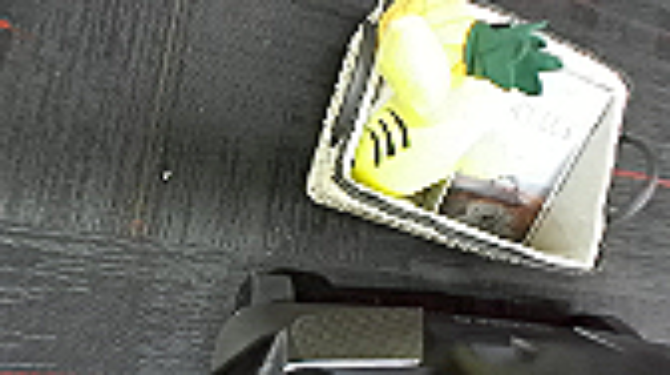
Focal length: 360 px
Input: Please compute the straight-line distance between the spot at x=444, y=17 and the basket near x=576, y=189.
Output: 14.1 in
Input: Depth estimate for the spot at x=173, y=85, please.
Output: 20.2 in
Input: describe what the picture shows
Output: A pale basket holding yellow items, something dark green and leafy, and a flat printed item sits on dark grey carpet, with black gripper parts along the bottom edge.
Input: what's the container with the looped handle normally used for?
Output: It's normally used for holding and carrying things.
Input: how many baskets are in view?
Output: There is one basket.
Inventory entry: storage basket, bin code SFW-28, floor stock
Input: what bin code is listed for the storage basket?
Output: SFW-28
